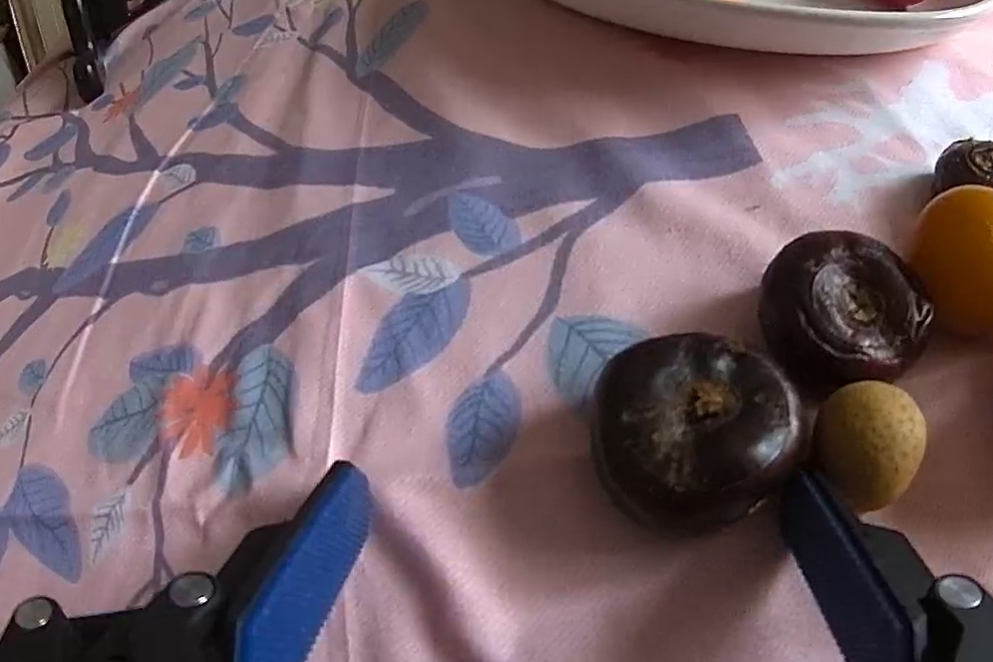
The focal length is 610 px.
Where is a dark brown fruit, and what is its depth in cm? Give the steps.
Pixel: (699, 432)
Edge pixels: (590, 433), (808, 433)
Size in pixels = 808 - 590 = 218 px
Actual size ≈ 4.2 cm
Distance = focal length × actual size / size in pixels = 610 × 4.2 / 218 = 11.8 cm
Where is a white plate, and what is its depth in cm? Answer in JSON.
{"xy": [772, 11], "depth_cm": 16.5}
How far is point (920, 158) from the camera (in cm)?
17.2
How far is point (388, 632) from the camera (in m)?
0.106
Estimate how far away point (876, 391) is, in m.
0.110
